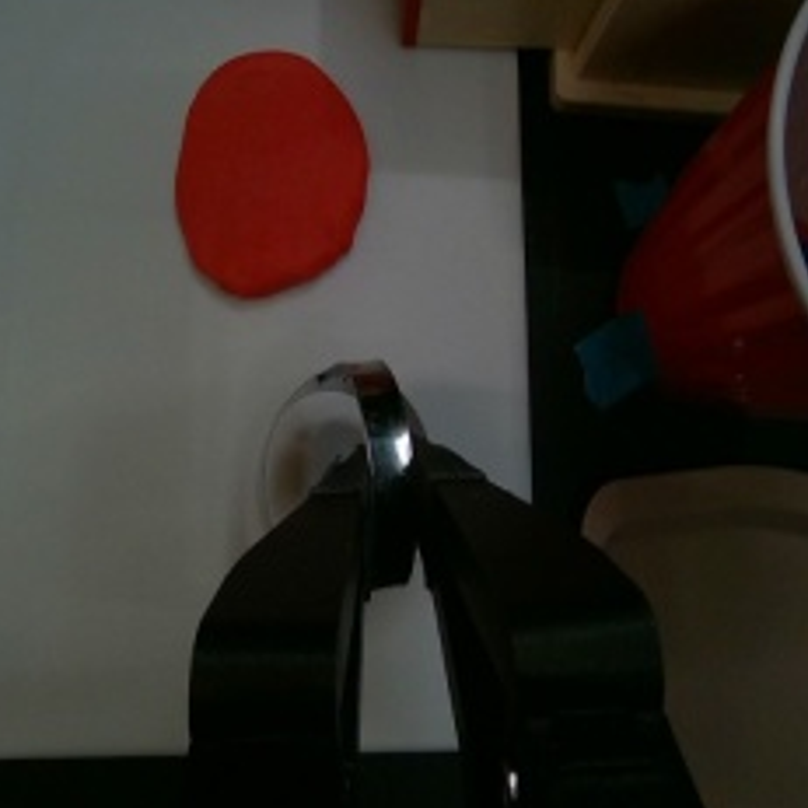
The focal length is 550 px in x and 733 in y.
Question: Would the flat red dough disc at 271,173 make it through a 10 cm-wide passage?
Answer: Yes

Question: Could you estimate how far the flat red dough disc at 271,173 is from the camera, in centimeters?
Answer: That's 22.6 cm.

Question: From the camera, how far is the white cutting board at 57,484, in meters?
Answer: I'd say 0.219 m.

